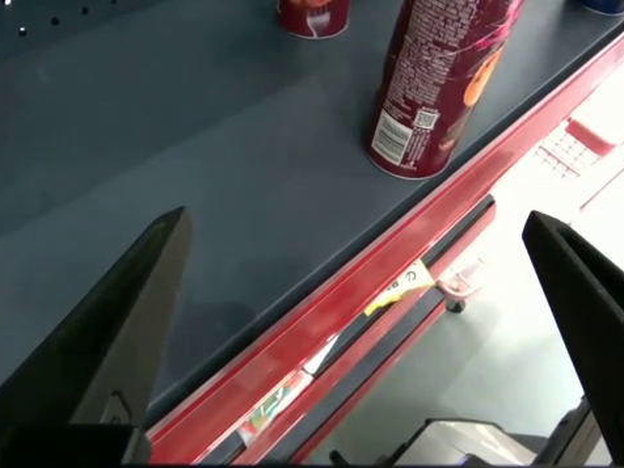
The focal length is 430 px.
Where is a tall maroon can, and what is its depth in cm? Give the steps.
Position in the image: (435, 79)
Opposite edges: (386, 66), (480, 94)
Span in pixels = sqrt((480 - 386)**2 + (94 - 66)**2) = 98 px
Actual span ~ 5.8 cm
Distance from the camera = focal length * actual span / span in pixels = 430 * 5.8 / 98 = 25.4 cm
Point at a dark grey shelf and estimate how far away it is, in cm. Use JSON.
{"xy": [146, 144], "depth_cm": 28.5}
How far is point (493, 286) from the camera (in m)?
1.323
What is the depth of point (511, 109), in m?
0.343
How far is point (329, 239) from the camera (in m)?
0.261
